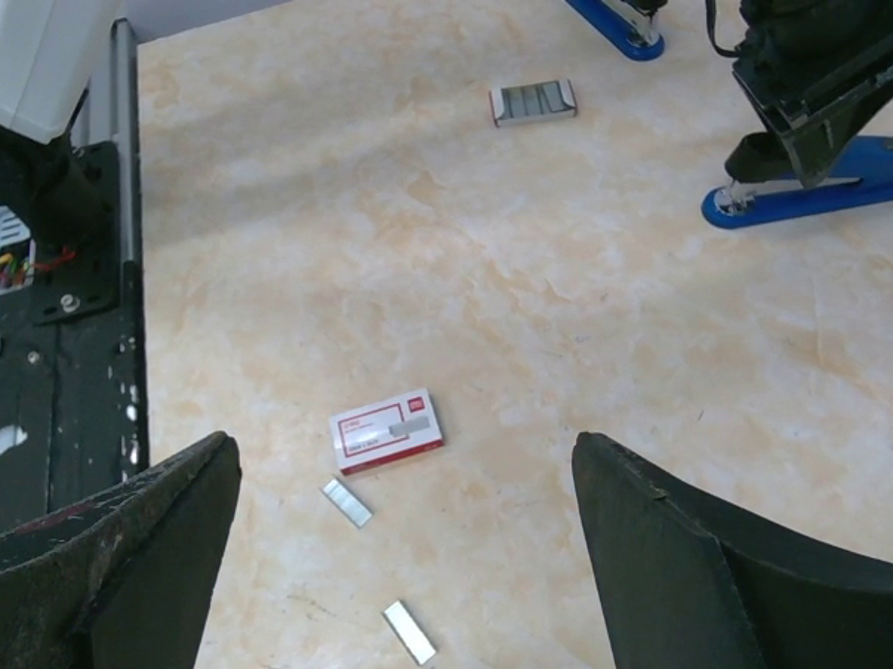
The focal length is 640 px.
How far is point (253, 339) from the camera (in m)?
0.479
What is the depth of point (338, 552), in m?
0.393
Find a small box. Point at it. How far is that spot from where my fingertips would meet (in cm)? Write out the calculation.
Where the fingertips would meet: at (408, 448), depth ≈ 14.9 cm
Small box: at (387, 429), depth ≈ 41.6 cm
Forward = object depth − fingertip depth = 41.6 − 14.9 = 26.7 cm
Right of the fingertips ≈ -2.1 cm
Down from the fingertips ≈ 2.5 cm
Distance = √(forward² + right² + down²) = √(26.7² + (-2.1)² + 2.5²) = 26.9 cm
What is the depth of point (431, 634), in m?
0.363
